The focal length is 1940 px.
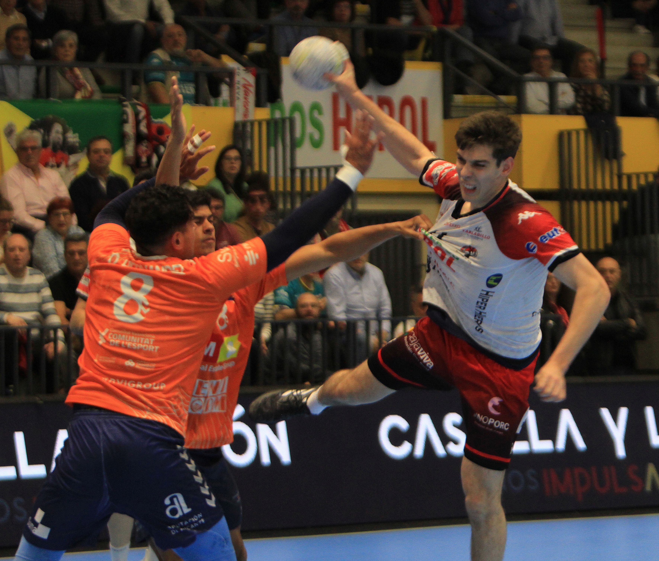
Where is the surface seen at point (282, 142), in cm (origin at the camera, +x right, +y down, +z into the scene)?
(-46, -134, 1889)

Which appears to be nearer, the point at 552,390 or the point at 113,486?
the point at 113,486

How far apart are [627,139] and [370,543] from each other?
1211 cm

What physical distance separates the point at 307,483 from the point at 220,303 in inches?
276

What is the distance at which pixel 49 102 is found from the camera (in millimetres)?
18016

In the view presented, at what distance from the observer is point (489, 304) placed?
9.48 m

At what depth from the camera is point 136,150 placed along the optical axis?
18.3m

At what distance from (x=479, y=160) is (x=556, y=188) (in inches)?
576

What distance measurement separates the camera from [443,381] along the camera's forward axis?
1026cm

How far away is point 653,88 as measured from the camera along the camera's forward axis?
981 inches

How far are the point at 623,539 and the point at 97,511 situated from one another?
24.5 feet

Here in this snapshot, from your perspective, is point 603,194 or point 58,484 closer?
point 58,484

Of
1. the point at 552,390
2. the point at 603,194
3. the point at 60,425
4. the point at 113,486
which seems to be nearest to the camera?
the point at 113,486

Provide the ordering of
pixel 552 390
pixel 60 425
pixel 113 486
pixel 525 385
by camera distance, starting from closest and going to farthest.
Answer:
pixel 113 486
pixel 552 390
pixel 525 385
pixel 60 425

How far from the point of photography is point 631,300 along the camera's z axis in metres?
18.1

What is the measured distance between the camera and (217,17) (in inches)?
913

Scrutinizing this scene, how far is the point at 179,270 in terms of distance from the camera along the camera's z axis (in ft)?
23.6

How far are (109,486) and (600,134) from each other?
17328 mm

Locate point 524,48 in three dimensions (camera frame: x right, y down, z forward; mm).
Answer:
(2579, -3061, 25625)

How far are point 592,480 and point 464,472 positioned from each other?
246 inches

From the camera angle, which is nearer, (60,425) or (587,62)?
(60,425)

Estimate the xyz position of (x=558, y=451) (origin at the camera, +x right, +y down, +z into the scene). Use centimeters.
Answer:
(182, 136, 1547)

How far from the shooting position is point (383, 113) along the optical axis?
10.5 metres
